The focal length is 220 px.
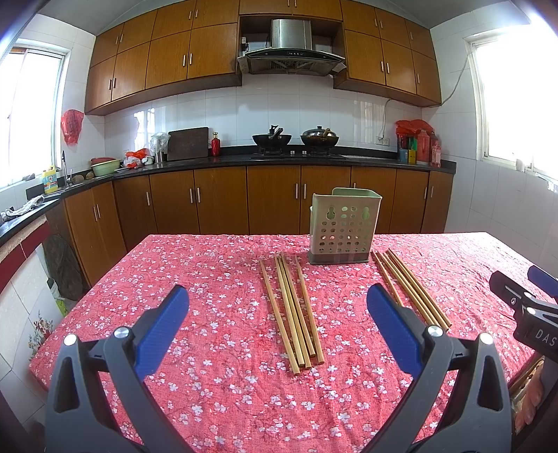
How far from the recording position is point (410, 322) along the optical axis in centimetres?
7.0

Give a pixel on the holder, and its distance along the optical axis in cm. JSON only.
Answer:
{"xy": [344, 227], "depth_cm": 39.1}

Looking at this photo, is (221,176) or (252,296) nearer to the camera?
(252,296)

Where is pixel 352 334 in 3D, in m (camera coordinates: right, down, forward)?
(0.097, 0.143, 0.248)

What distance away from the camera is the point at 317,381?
0.185m

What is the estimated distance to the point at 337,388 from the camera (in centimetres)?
17.5

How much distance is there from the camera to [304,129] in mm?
1863

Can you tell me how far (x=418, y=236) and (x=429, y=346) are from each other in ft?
1.981

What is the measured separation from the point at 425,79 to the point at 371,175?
4.300 feet

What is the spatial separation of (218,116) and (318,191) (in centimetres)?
117.0

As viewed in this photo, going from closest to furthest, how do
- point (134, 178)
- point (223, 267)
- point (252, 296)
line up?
point (252, 296) → point (223, 267) → point (134, 178)

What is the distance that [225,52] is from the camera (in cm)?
124.8

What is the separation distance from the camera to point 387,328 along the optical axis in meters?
0.081

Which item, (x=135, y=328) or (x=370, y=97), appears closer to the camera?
(x=135, y=328)

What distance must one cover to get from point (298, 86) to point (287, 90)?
0.117 meters

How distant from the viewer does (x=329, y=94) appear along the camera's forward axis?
1.755 meters

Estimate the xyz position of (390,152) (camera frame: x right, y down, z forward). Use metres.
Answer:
(1.182, -0.784, 1.977)

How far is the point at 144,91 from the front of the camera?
132.0 cm
